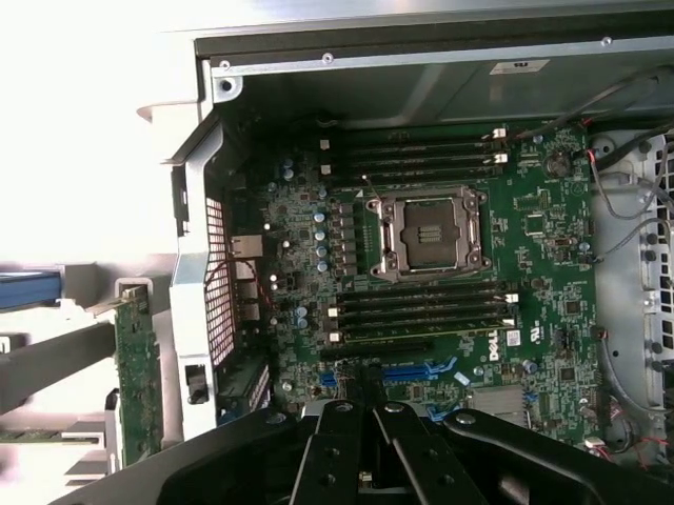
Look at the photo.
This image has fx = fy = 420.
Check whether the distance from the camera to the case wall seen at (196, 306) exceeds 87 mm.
Yes

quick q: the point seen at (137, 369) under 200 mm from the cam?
No

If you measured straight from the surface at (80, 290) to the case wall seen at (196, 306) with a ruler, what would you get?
Around 202 mm

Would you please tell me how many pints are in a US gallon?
Eight pints

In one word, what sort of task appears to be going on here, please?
Disassembly or assembly

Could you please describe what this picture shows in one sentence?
A black gripper reaches over an opened metal case with a green Dell circuit board inside, while another green board and some other parts lie on the white surface to the left.

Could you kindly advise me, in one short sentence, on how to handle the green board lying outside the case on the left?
Please hold it gently by its edges and avoid touching the components or contacts.

